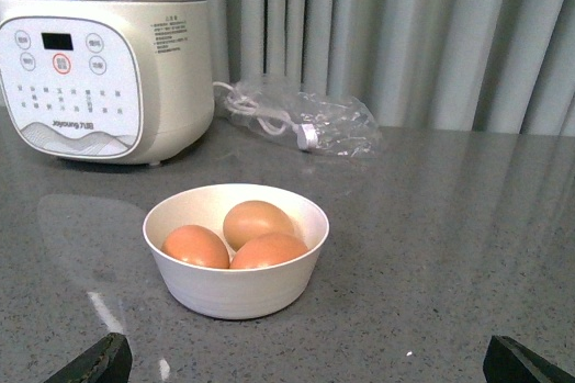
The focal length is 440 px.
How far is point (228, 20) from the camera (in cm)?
64.3
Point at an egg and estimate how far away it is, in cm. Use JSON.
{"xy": [193, 244], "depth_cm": 27.1}
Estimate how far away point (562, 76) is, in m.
0.62
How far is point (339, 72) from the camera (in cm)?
65.6
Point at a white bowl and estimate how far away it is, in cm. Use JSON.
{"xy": [223, 293], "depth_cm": 25.0}
